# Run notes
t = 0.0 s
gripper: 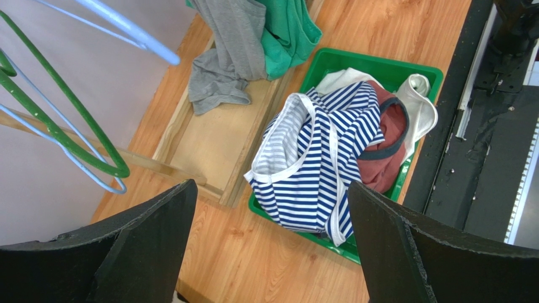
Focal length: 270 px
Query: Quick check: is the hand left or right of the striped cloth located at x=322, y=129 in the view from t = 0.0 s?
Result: Left
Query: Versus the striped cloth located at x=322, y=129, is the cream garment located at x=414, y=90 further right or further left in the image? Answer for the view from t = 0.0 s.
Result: Right
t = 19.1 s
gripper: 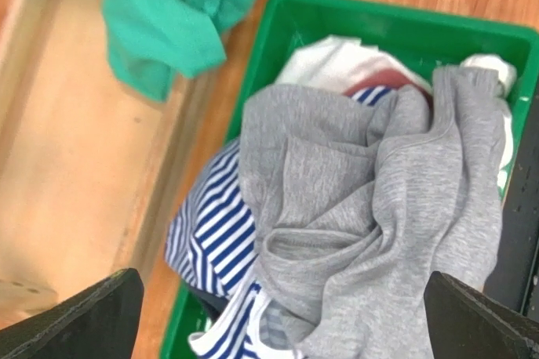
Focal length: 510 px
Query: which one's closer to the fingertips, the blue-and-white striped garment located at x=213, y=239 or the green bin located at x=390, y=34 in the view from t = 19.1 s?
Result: The blue-and-white striped garment
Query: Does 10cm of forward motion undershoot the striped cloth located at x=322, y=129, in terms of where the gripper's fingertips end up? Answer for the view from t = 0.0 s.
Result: Yes
